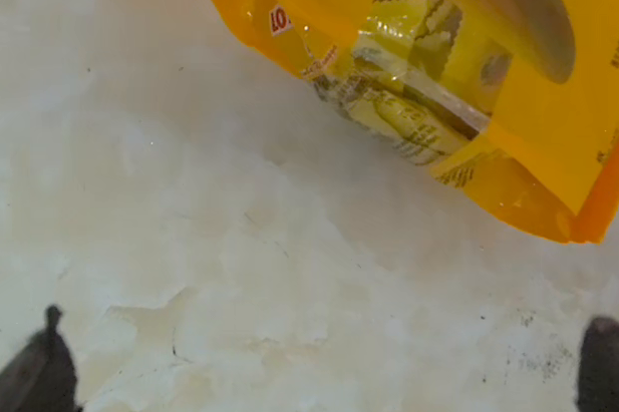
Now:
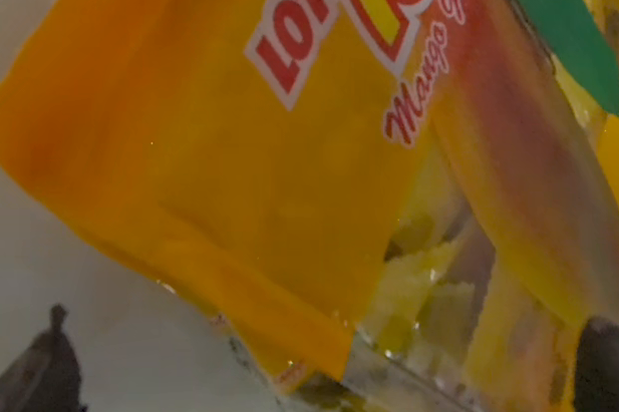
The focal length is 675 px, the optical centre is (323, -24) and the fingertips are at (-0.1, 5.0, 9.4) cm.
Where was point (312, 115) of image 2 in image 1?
out of view
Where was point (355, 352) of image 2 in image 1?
[362, 39]
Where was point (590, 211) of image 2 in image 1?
out of view
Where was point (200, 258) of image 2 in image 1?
out of view
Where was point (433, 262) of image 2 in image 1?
[412, 9]
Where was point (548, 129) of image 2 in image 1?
out of view
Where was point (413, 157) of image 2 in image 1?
out of view
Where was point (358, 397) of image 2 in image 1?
[368, 69]
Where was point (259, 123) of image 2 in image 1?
out of view
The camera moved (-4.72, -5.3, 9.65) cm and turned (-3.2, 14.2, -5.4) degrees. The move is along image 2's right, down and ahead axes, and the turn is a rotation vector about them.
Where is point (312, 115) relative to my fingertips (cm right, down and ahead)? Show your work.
Same point in image 1: out of view, so can't triangulate
Depth ≈ 11.7 cm
Right of the camera = (x - centre x) · depth / focal length = (312 - 323) · 11.7 / 675 = -0.2 cm
Down from the camera = (y - centre y) · depth / focal length = (115 - (-24)) · 11.7 / 675 = 2.4 cm
Offset = (right, down, depth) - fingertips = (-0.2, 2.4, 11.7) - (-0.1, 5.0, 9.4) = (-0.1, -2.6, 2.3) cm
Between the fingers? no
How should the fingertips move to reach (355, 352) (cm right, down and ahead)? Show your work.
Same point in image 1: (362, 39)
Lens distortion: small
Corrected for the turn = (362, 39) rotated by (3.2, -14.2, 5.4) degrees = (189, -3)
Shift in y = -3 - 352 = -355 px
Pixels from centre = -3 - (-24) = 21 px
Depth = (focal length · move down - pixels from centre · move ahead) / shift = (675 · (-5.3) - 21 · 9.65) / (-355) = (-3577.5 - 202.65) / (-355) = -3780.15 / (-355) = 10.6 cm
Right of the camera ≈ 0.5 cm
Down from the camera ≈ 5.5 cm
Offset = (right, down, depth) - fingertips = (0.5, 5.5, 10.6) - (-0.1, 5.0, 9.4) = (0.6, 0.5, 1.2) cm
Between the fingers? maybe
